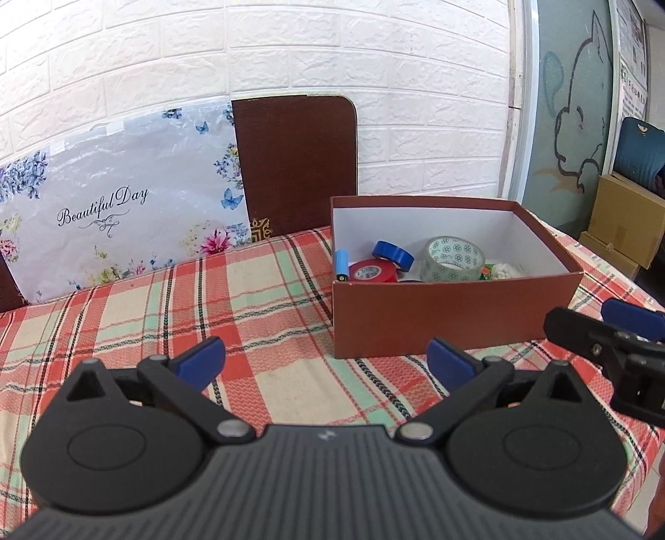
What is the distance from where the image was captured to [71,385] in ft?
0.208

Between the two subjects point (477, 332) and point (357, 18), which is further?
point (357, 18)

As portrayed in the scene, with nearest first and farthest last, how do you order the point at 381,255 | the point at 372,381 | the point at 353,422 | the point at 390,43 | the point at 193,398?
the point at 193,398 < the point at 353,422 < the point at 372,381 < the point at 381,255 < the point at 390,43

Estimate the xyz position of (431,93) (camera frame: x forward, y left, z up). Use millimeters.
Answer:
(531, -218, 352)

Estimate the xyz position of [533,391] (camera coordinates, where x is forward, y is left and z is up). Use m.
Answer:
(0.066, -0.057, -0.034)

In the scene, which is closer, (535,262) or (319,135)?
(535,262)

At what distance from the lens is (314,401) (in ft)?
0.867

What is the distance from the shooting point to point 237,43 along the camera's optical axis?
0.365 meters

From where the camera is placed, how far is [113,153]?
353mm

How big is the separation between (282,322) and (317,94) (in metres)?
0.365

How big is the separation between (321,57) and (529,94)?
57.1 cm

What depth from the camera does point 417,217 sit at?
403 millimetres

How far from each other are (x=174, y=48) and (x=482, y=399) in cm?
51.2

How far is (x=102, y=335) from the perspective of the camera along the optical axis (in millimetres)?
321

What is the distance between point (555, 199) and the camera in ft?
2.849

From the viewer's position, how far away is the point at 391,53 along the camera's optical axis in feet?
1.508

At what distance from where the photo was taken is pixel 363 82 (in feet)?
1.551

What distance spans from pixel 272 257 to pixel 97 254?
0.968 ft

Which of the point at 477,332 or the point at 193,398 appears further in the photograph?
the point at 477,332

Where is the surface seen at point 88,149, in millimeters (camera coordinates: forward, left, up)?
(332, 342, 173)

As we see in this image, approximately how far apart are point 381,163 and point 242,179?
0.272m

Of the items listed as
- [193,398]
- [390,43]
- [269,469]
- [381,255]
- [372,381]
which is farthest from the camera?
[390,43]

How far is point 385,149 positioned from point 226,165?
0.986ft
